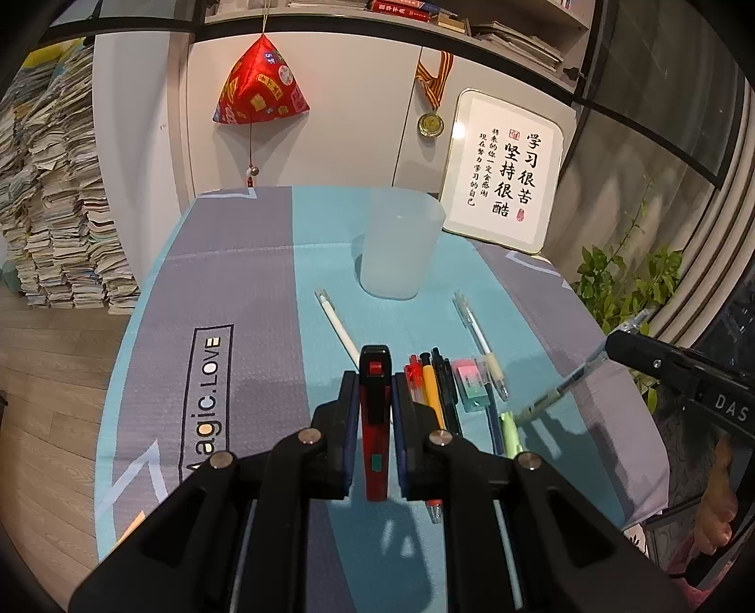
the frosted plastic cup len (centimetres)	11.3
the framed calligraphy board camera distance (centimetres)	37.9
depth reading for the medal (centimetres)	57.6
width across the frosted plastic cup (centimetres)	6.8
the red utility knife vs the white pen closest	red utility knife
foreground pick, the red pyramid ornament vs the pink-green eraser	pink-green eraser
